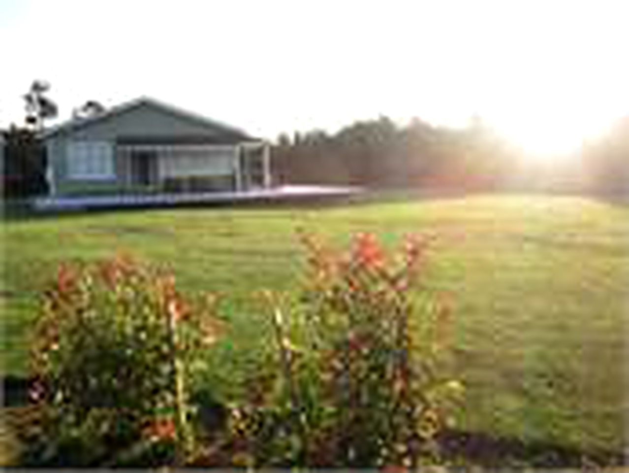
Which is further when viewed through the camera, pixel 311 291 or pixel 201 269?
pixel 201 269

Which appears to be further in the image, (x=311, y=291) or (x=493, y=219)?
(x=493, y=219)

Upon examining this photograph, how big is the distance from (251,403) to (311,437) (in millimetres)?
726

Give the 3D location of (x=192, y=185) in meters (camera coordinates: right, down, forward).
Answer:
(-4.65, -1.95, 32.59)

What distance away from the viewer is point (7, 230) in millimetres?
18047

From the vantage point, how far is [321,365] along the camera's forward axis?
14.2ft

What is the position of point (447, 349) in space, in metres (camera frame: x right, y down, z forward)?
(1.02, 0.86, 6.54)

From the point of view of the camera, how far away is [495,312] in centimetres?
793

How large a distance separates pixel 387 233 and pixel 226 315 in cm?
804

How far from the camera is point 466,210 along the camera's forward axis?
2145 cm

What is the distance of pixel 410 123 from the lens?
37.8 metres

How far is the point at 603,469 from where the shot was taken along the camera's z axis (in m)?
4.64

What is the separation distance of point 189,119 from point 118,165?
10.4 feet

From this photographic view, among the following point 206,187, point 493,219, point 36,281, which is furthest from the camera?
point 206,187

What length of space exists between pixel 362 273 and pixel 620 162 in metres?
27.2

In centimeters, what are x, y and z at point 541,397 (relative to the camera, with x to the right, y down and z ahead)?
(148, 104, 554)

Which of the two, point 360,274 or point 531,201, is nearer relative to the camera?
point 360,274

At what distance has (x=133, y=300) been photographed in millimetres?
4754

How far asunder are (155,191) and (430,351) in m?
27.2

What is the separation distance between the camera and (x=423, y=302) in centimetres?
808

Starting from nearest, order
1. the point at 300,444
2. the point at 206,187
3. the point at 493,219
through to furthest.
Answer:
the point at 300,444, the point at 493,219, the point at 206,187

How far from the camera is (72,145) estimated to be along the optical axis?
30391 mm

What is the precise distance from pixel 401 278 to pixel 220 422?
1626 mm
